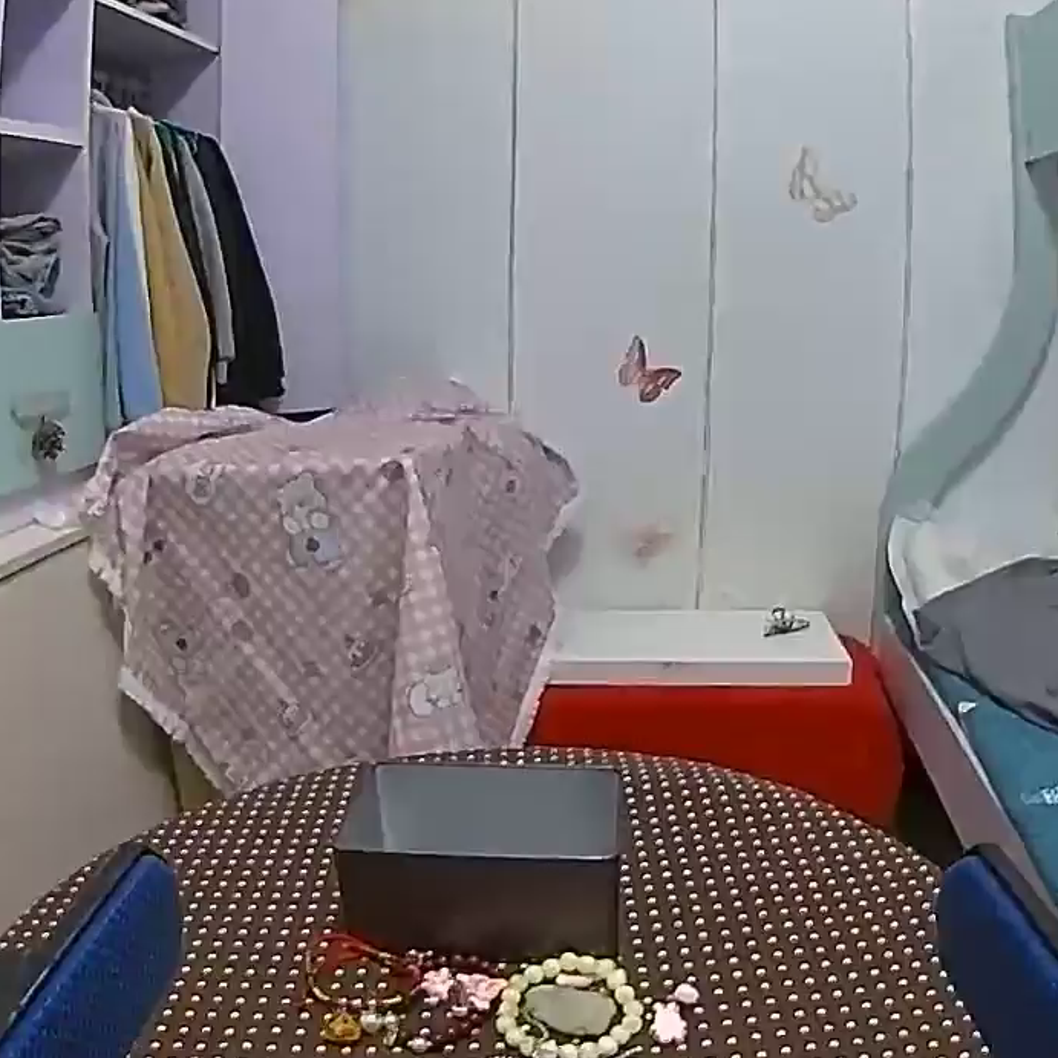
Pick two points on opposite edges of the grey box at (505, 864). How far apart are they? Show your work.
True size ≈ 13.9 cm
Opposite edges: (335, 860), (618, 867)
Apparent size = sqrt((618 - 335)^2 + (867 - 860)^2) = 283 px
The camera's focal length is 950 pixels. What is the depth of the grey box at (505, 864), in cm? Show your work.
Distance from the camera = focal length * true size / apparent size = 950 * 13.9 / 283 = 46.7 cm
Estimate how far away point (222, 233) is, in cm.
155.1
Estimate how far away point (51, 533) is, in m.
1.123
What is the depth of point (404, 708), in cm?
118.9
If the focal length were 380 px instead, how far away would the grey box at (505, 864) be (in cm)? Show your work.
Distance from the camera = focal length * true size / apparent size = 380 * 13.9 / 283 = 18.7 cm
